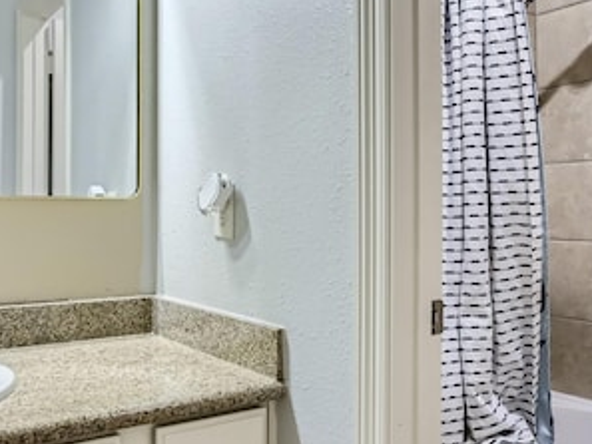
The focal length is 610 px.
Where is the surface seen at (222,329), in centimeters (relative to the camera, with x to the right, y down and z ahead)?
(-16, 23, 127)

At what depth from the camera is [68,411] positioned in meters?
0.91

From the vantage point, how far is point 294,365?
3.69 feet

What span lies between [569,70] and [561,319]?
38.9 inches

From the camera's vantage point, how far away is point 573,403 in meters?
2.53

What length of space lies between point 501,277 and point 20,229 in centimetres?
148

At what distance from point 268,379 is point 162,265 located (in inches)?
19.6

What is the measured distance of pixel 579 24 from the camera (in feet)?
8.30

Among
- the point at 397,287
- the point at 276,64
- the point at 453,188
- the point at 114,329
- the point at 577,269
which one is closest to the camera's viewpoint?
the point at 397,287

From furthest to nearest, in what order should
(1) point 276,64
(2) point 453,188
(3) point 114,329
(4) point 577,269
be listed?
(4) point 577,269, (2) point 453,188, (3) point 114,329, (1) point 276,64

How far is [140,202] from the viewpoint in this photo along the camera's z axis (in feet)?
4.97

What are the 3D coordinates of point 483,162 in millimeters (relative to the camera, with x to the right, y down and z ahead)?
(569, -188, 2012)

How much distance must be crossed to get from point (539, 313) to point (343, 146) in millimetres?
1411

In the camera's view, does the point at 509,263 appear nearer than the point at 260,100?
No

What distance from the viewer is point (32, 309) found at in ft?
4.34

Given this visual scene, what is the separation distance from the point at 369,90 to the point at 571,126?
187 cm

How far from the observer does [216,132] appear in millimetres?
1316

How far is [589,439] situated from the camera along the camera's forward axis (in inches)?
96.2

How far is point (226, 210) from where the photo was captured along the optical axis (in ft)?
4.15

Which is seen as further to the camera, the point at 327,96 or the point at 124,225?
the point at 124,225

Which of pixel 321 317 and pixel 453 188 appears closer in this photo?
pixel 321 317

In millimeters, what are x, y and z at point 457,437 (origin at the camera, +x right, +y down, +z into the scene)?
(472, 649, 1950)

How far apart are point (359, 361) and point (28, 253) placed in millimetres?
818
